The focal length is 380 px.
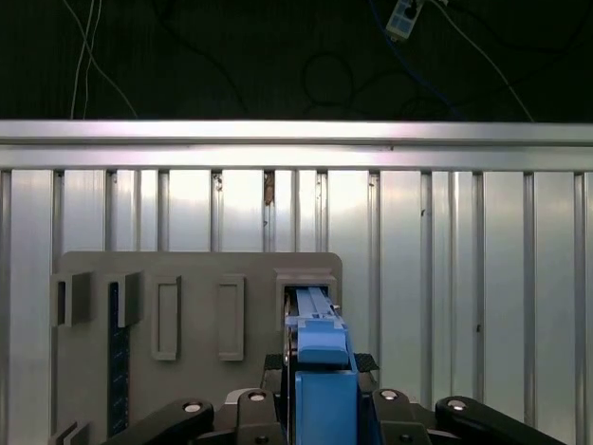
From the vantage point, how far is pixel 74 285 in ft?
0.823

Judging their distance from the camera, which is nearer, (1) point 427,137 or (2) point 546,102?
(1) point 427,137

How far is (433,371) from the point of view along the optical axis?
28.3cm

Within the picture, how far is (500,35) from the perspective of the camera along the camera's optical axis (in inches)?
44.20

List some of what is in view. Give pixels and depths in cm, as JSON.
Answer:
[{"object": "blue side rail", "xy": [324, 369], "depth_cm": 12.5}]

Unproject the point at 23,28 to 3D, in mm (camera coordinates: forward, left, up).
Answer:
(1116, 820, 581)

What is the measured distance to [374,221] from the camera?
288 mm

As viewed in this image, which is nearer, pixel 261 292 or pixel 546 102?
pixel 261 292

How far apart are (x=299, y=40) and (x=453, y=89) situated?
479mm

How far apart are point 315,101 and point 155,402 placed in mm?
988

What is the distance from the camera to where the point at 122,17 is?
3.669 ft

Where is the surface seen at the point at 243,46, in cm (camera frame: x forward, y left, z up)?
(111.5, 15.8, 52.0)

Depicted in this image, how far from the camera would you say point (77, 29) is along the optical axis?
3.665 ft

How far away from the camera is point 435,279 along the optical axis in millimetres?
285

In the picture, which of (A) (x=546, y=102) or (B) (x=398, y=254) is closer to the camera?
(B) (x=398, y=254)

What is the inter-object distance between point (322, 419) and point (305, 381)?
13 millimetres

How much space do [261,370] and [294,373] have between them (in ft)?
0.505

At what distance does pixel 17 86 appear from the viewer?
1112 millimetres
